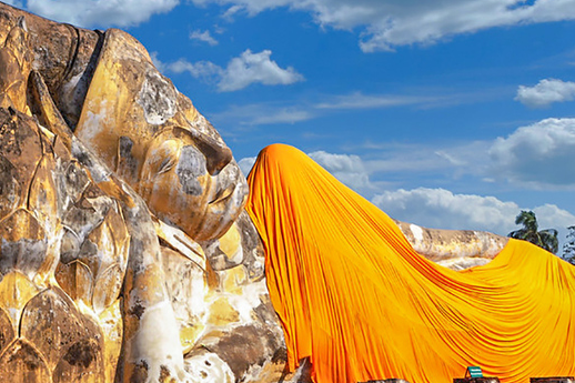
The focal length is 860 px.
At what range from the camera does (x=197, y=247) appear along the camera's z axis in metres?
11.1

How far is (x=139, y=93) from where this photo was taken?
10.5 m

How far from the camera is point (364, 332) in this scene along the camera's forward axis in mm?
12020

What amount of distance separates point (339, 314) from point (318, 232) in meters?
1.31

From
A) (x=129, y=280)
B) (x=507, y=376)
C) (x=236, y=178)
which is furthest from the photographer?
(x=507, y=376)

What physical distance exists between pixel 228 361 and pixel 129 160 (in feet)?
8.94

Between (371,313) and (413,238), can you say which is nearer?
(371,313)

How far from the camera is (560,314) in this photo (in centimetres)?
1489

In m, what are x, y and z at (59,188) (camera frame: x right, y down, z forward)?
(-2.42, -0.04, 9.07)

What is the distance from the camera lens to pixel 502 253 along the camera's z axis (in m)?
16.0

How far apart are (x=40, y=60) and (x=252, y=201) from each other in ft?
13.3

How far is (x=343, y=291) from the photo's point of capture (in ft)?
40.1

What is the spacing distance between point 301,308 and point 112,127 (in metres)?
3.71

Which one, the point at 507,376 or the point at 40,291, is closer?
the point at 40,291

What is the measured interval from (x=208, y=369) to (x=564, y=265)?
28.8ft

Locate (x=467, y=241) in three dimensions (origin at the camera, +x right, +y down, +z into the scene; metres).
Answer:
(3.31, 0.92, 15.99)

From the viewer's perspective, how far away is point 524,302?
1451cm

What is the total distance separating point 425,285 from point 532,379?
204 centimetres

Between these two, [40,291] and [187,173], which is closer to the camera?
[40,291]

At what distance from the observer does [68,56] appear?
408 inches

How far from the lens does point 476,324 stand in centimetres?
1348

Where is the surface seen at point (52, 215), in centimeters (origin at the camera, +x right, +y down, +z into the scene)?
(-240, 25, 873)

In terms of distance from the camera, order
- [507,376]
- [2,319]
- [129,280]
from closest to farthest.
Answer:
[2,319], [129,280], [507,376]
